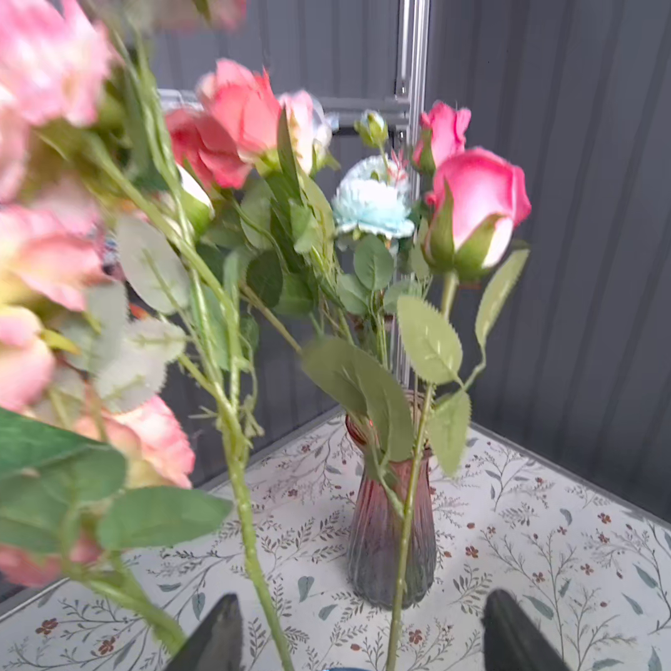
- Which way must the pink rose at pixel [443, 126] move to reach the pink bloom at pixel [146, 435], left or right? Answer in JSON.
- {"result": "left"}
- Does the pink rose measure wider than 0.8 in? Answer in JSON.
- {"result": true}
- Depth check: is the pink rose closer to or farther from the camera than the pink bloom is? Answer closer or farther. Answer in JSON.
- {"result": "farther"}
